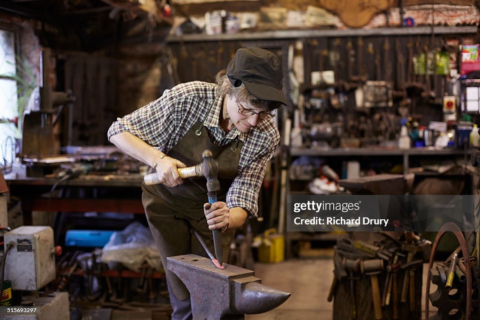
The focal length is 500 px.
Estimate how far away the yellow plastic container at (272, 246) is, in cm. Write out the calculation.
Opposite edges: (271, 228), (271, 263)
Real size ≈ 37.7 cm
Size in pixels = 263 − 228 = 35 px
Depth = focal length × real size / size in pixels = 500 × 37.7 / 35 = 538.6 cm
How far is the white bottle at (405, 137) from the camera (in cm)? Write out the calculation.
Opposite edges: (404, 125), (404, 149)
Real size ≈ 26.8 cm
Size in pixels = 149 − 125 = 24 px
Depth = focal length × real size / size in pixels = 500 × 26.8 / 24 = 558.3 cm
